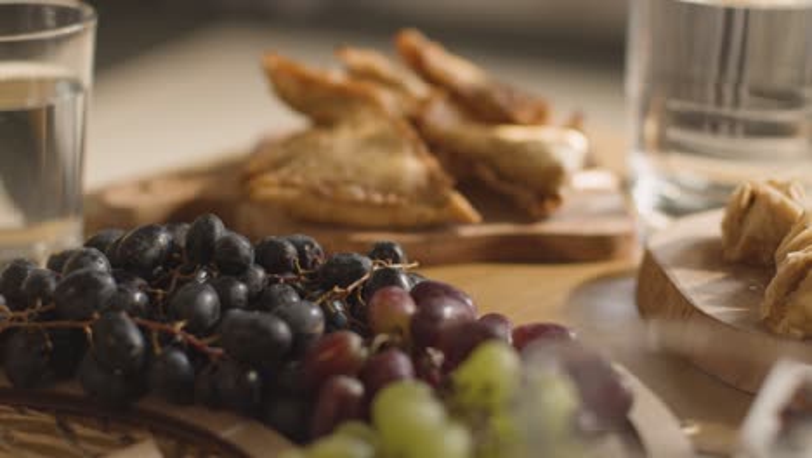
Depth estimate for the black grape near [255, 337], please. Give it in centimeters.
68.1 centimeters.
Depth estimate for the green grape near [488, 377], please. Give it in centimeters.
60.6 centimeters.
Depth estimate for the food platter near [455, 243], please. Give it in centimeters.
93.5 centimeters.
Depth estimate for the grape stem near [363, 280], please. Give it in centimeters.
73.2 centimeters.
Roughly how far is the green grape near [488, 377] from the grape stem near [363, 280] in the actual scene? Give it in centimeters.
13.6 centimeters.
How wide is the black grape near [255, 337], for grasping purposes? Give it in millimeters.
18 millimeters.
